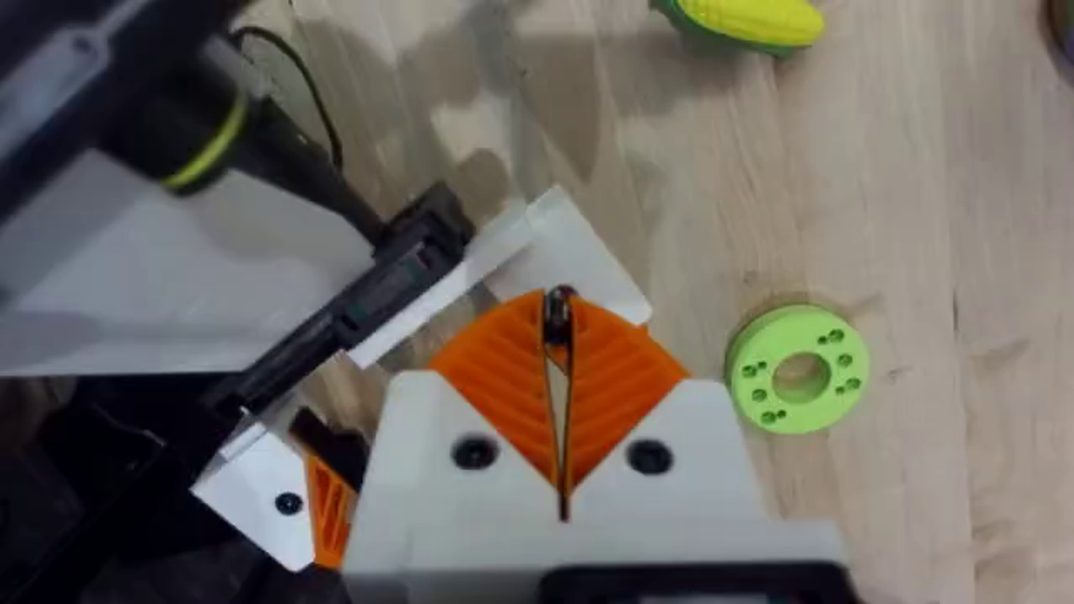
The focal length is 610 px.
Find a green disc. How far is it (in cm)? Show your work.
Location: (799, 353)
Endpoints: (748, 417), (845, 320)
Size in pixels = sqrt((845 - 748)^2 + (417 - 320)^2) = 137 px
Real size ≈ 8.6 cm
Depth = focal length * real size / size in pixels = 610 * 8.6 / 137 = 38.3 cm
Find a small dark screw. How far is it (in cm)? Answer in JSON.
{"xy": [289, 502], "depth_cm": 23.4}
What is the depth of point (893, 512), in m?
0.456
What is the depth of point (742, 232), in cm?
38.1
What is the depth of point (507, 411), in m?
0.153
